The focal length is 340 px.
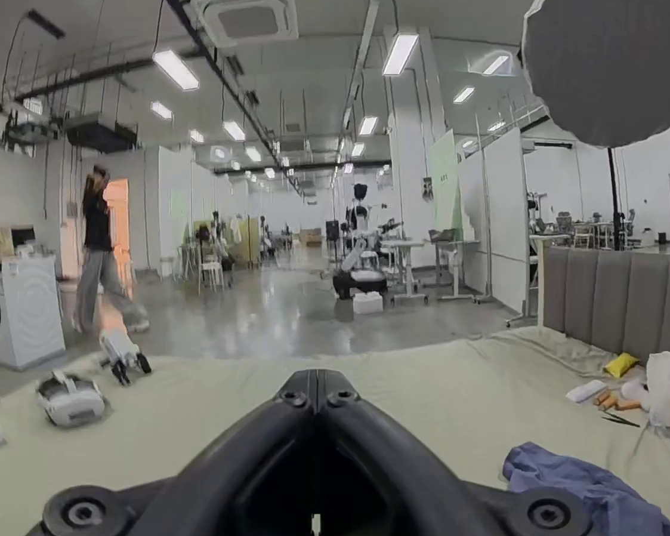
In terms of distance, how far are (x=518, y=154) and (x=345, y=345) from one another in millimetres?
2285

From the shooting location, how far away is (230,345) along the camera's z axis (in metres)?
2.962

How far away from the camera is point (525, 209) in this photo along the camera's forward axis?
2.724 meters

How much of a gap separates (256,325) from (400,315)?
5.104 ft

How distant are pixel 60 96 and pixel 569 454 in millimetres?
8933

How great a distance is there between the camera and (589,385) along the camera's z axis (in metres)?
0.754

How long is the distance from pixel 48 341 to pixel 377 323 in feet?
9.949

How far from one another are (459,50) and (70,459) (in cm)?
854.4

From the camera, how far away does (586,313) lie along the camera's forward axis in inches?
40.72

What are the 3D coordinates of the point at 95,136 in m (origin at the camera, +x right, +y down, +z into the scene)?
(-5.007, -2.624, 5.491)

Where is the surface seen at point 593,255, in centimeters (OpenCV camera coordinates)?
(93.6, -1.7, 99.8)

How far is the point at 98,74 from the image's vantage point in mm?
3971

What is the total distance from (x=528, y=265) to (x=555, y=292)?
69.07 inches

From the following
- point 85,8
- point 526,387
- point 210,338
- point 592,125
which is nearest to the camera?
point 526,387

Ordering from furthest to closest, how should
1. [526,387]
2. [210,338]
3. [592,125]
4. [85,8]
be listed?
[85,8], [210,338], [592,125], [526,387]

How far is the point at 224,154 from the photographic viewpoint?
745.4cm

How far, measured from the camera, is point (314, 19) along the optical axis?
5.308 m

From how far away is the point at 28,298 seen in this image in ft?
6.113

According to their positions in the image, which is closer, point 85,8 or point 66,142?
point 85,8

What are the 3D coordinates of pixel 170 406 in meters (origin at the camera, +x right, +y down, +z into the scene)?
(-0.464, 0.414, 0.858)

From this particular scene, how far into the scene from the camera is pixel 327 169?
7574 millimetres

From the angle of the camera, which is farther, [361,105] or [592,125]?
[361,105]

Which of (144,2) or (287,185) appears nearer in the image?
(144,2)
